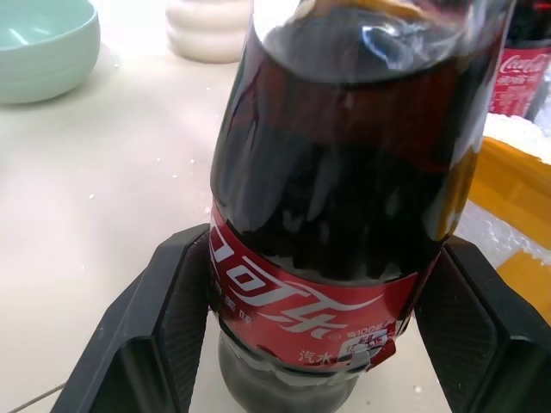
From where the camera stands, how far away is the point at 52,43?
23.9 cm

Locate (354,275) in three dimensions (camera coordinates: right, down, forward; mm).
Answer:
(14, 12, 59)

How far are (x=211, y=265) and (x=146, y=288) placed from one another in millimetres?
17

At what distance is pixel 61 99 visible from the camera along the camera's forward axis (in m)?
0.276

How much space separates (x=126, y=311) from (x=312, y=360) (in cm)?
3.9

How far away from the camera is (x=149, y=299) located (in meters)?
0.063

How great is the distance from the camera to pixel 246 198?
61 mm

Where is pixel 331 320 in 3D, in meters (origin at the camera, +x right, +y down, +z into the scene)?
(0.011, 0.022, 0.065)

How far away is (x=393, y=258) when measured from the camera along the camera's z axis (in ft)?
0.194

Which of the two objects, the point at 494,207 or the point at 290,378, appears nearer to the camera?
the point at 290,378

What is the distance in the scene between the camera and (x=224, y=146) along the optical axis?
0.064 meters

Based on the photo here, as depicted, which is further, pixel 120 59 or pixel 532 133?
pixel 120 59

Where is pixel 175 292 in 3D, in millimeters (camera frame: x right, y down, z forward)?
(-19, 16, 65)

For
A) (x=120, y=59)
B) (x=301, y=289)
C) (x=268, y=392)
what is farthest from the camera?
(x=120, y=59)

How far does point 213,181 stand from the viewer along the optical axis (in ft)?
0.225

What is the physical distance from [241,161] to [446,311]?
0.054 meters

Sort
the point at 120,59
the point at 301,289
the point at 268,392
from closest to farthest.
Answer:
the point at 301,289 < the point at 268,392 < the point at 120,59

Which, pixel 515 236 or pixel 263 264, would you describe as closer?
pixel 263 264

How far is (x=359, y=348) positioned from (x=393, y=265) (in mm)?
24

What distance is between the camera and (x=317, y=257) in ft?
0.190

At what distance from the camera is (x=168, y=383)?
6.3 cm
